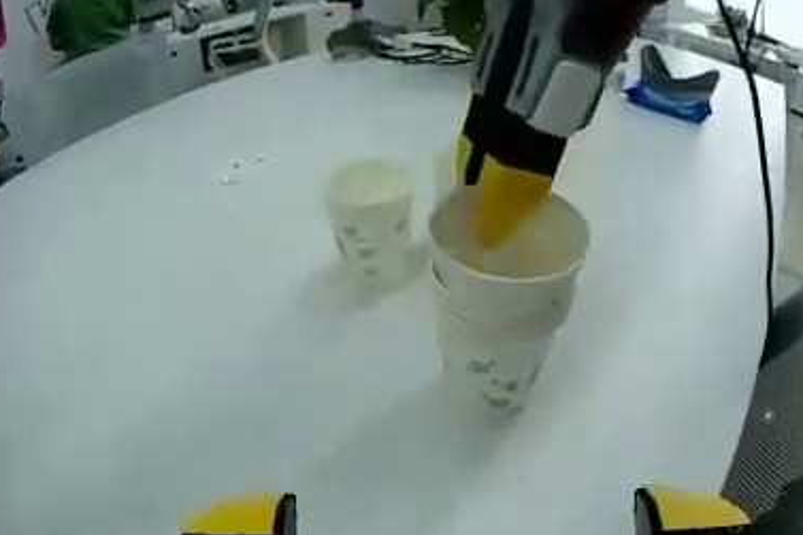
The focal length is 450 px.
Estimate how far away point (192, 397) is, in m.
0.261
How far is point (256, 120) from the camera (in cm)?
67.1
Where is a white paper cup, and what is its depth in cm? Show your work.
Location: (371, 190)
Edge pixels: (369, 160), (369, 284)
Apparent size = 284 - 160 = 124 px
Physical size ~ 9.7 cm
Distance = focal length * physical size / apparent size = 450 * 9.7 / 124 = 35.2 cm
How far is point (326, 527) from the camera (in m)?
0.207
